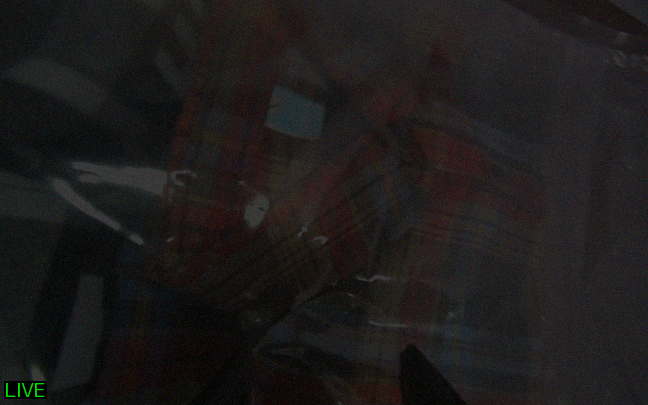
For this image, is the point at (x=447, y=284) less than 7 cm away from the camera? No.
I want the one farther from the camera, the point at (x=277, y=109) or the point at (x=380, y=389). The point at (x=380, y=389).
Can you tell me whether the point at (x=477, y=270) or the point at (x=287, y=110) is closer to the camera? The point at (x=287, y=110).
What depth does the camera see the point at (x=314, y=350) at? Roughly 12.5 cm.
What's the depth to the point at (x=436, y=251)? Roughly 13.9 cm.
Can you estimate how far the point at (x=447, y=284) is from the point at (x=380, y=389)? Roughly 7.1 cm.
